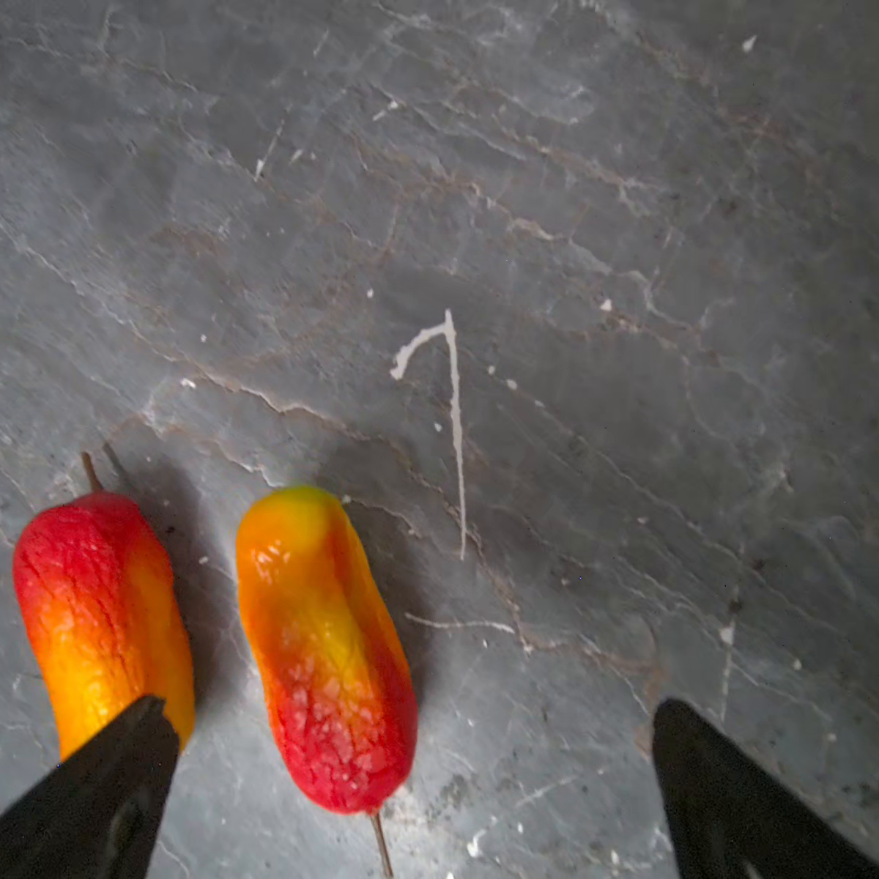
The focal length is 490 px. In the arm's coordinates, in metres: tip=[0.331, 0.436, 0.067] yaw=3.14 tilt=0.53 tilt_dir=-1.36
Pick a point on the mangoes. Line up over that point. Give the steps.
Mangoes: pixel (326, 654)
Spot straight below the gripper: (438, 624)
Error right in the picture ≈ -0.025 m
Error up in the picture ≈ 0.001 m
Picture right, in the arm's axes = (cos(yaw), sin(yaw)) = (cos(3.14), sin(3.14)) = (-1.000, 0.002)
Picture up, in the arm's axes = (-sin(yaw), cos(yaw)) = (-0.002, -1.000)
Move = error right × picture right + error up × picture up = -0.025 × (-1.000, 0.002) + 0.001 × (-0.002, -1.000) = (0.025, -0.001) m
Goal = tip + move = (0.331, 0.436) + (0.025, -0.001) = (0.356, 0.435) m
Distance to move = √(0.025² + (-0.001)²) = 0.025 m
Lined up before moving (within 0.02 m)? 0.025 ≥ 0.02, so no
